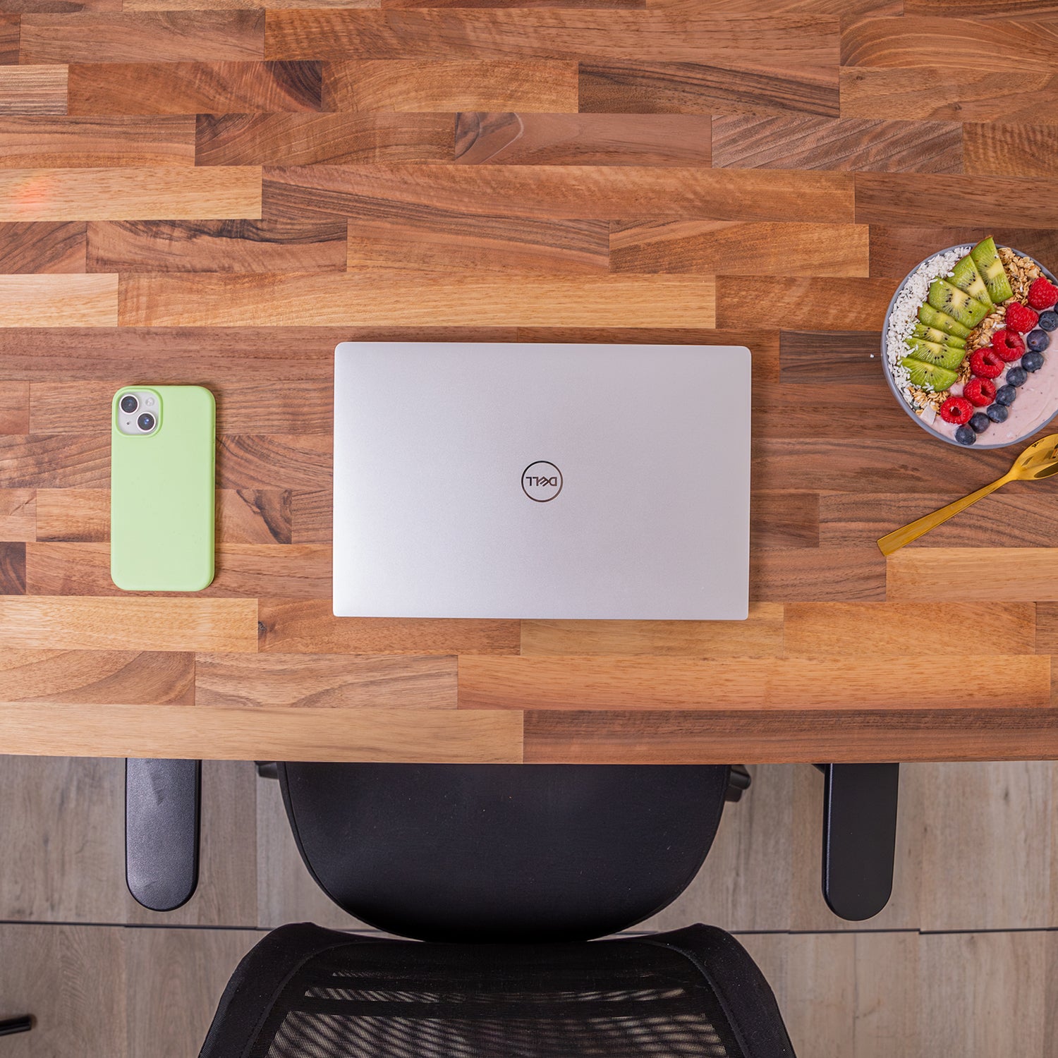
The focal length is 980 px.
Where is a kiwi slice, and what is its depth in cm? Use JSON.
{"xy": [992, 270], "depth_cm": 68.6}
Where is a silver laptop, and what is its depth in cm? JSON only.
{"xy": [541, 482], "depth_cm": 68.6}
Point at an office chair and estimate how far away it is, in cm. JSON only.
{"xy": [511, 802], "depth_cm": 83.7}
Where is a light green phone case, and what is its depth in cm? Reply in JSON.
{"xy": [163, 494], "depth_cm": 72.5}
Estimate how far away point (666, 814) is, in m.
0.830
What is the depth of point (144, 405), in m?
0.720
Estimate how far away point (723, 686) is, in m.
0.723
